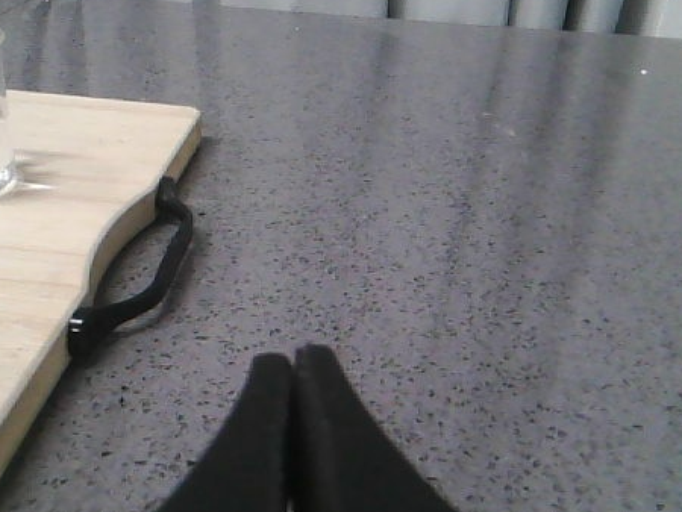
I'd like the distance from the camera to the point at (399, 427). 22.8 centimetres
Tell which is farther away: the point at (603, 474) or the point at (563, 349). The point at (563, 349)
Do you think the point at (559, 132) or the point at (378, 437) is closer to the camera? The point at (378, 437)
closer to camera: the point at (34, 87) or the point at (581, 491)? The point at (581, 491)
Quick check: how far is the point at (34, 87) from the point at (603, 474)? 39.6 centimetres
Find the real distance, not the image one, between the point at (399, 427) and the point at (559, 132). 28.0 centimetres
